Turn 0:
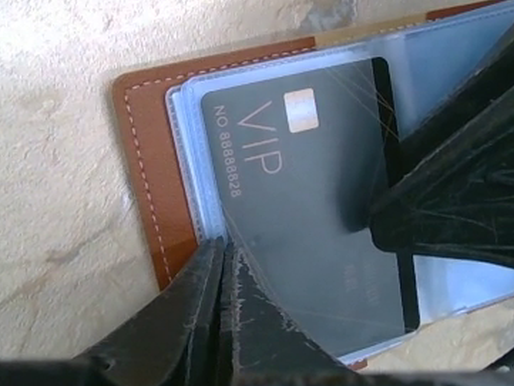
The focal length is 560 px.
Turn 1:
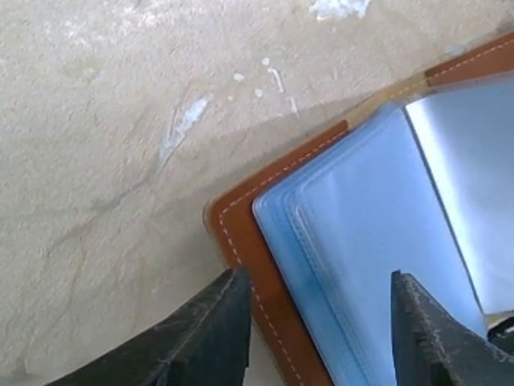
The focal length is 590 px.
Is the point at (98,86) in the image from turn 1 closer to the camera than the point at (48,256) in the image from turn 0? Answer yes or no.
No.
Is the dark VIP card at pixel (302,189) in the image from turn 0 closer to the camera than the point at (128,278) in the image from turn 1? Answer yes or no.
Yes.
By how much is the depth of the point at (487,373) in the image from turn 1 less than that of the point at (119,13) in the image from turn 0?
5.8 cm.
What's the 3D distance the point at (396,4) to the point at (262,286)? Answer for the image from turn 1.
About 10.4 cm.
